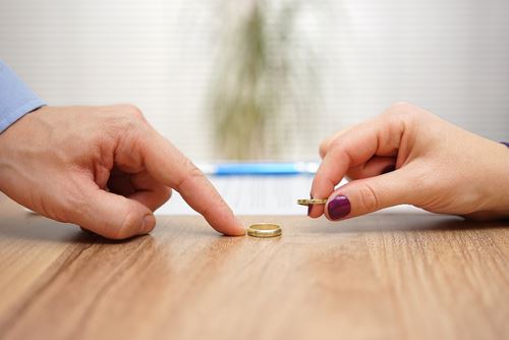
### What distance separates the blue pen from the camera?
88.2 cm

### What distance separates the gold wedding ring on table at pixel (264, 230) from the camera?
51.5 cm

### What distance separates the white paper document from the camera?
69.1 cm

### Longest visible extent of the gold wedding ring on table at pixel (264, 230)?
2.0 cm

### Next, the distance between the white paper document at pixel (260, 195) and the gold wedding ring on table at pixel (264, 230).
17.7 cm

